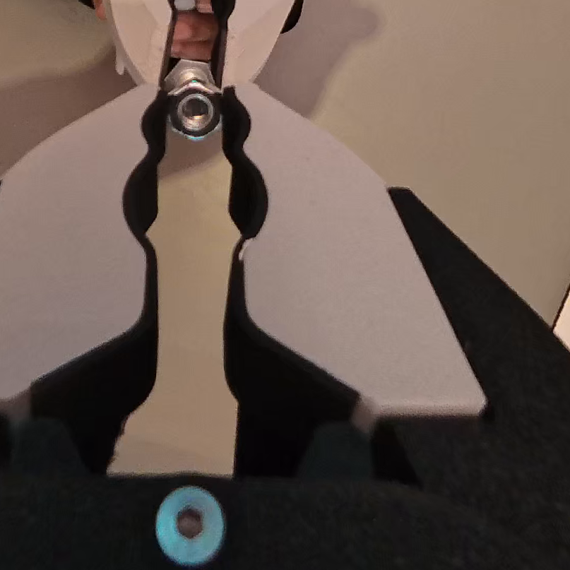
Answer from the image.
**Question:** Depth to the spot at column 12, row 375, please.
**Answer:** 2.6 inches.

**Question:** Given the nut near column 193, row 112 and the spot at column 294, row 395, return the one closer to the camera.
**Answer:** The spot at column 294, row 395.

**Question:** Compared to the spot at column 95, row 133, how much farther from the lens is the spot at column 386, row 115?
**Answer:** 10.3 inches.

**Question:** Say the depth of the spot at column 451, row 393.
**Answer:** 2.9 inches.

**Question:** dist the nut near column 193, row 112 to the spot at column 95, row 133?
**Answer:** 1.6 inches.

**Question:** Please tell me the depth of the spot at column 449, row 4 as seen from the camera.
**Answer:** 13.0 inches.

